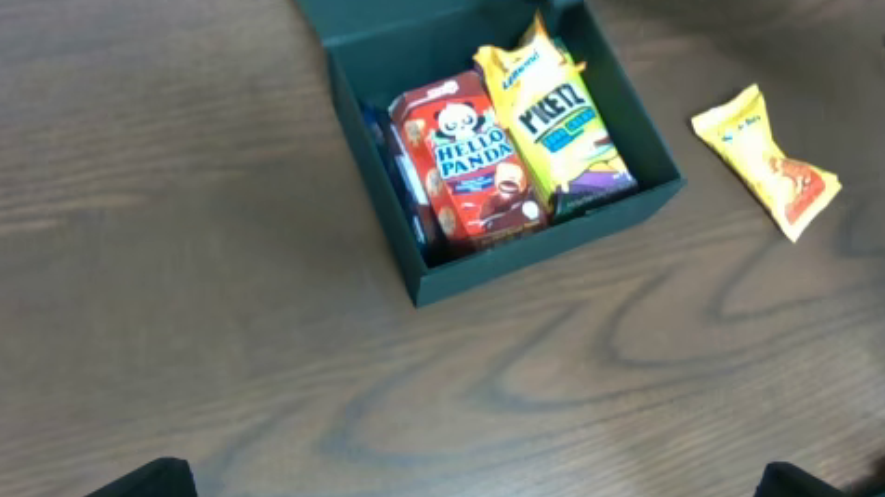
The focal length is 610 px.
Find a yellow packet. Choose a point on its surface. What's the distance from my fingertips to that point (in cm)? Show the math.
Where the fingertips would meet: at (463, 491), depth: about 9.5 cm
Yellow packet: at (792, 187), depth: about 49.7 cm
Forward = object depth - fingertip depth = 49.7 - 9.5 = 40.2 cm
Right of the fingertips: about 26.8 cm
Down from the fingertips: about -10.9 cm
Total distance = sqrt(forward^2 + right^2 + down^2) = sqrt(40.2^2 + 26.8^2 + (-10.9)^2) = 49.5 cm
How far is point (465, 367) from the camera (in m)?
0.442
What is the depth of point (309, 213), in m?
0.461
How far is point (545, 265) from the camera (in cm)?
47.2
